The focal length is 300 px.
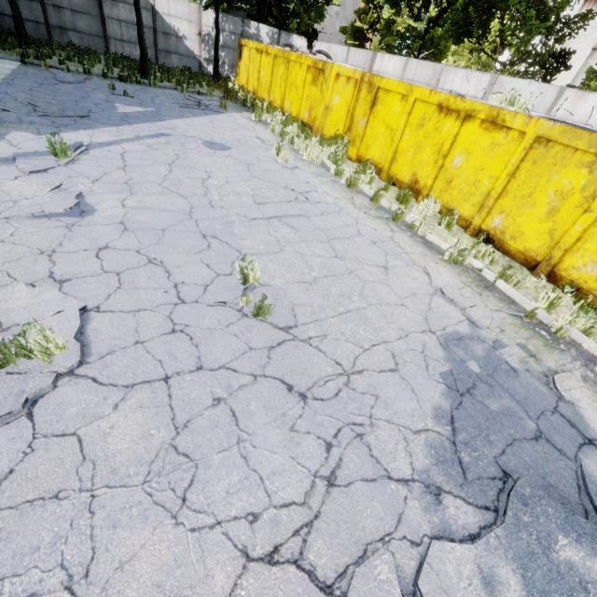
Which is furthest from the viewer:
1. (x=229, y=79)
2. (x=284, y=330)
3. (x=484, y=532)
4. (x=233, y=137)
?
(x=229, y=79)

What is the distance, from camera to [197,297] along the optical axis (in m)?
3.80

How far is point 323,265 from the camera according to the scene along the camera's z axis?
16.5ft

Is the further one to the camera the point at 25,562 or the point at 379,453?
the point at 379,453

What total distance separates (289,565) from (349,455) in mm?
917

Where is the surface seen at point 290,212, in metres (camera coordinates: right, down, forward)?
(-0.17, -1.83, 6.33)

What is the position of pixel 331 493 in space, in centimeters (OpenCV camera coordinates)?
(26, 156, 238)

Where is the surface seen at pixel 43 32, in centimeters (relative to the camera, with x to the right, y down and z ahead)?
(-1504, -1570, 1759)

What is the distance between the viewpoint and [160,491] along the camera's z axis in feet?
7.10

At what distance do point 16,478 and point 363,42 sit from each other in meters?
32.6

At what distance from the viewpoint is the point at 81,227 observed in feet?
14.5

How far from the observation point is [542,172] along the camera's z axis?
6148 mm

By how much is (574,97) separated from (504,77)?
3.07 m

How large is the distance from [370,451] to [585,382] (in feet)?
11.7

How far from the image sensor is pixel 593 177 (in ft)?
18.0

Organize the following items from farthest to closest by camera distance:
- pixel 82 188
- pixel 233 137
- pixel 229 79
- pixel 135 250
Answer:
pixel 229 79 > pixel 233 137 > pixel 82 188 > pixel 135 250

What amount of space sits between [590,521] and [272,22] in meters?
30.2

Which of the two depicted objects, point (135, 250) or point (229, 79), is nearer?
point (135, 250)

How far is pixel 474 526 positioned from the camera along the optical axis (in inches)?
95.3

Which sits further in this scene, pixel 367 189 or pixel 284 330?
pixel 367 189

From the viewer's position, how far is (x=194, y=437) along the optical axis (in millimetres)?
2498

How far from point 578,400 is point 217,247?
535cm

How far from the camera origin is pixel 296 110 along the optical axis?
14023mm
